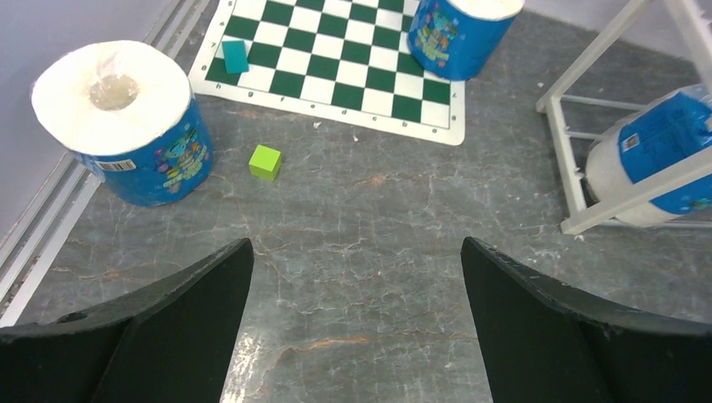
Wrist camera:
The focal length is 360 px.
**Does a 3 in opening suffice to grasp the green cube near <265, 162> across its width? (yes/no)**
Yes.

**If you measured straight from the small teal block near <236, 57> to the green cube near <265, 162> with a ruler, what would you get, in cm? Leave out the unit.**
15.1

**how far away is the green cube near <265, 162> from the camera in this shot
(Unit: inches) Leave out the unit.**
14.4

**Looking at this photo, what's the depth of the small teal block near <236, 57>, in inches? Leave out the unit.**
16.7

